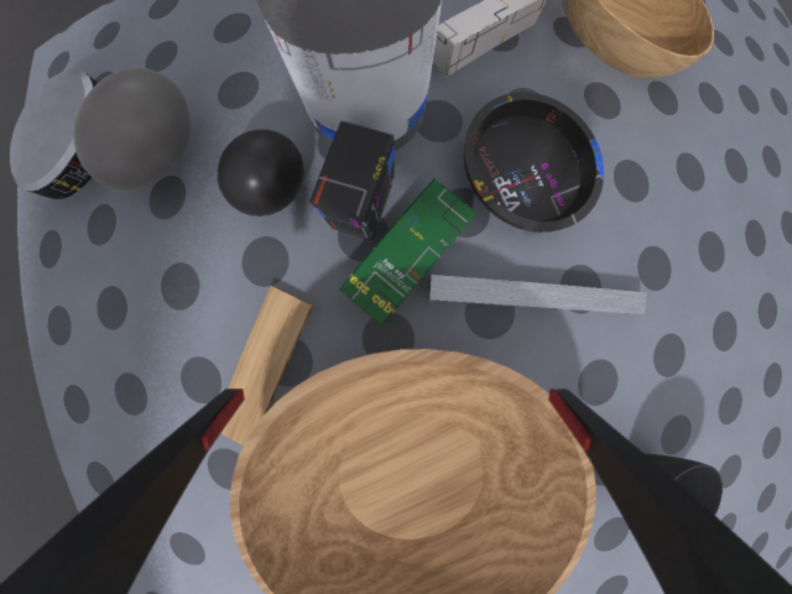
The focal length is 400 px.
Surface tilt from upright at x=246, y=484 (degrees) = 14 degrees
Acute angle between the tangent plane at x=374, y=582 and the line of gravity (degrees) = 38 degrees
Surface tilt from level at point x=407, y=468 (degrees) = 0 degrees
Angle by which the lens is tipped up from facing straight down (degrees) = 1 degree
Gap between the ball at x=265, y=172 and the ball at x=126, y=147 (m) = 0.027 m
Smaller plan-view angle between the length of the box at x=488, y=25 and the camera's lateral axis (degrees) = 39 degrees
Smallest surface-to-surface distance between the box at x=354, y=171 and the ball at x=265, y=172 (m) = 0.018 m
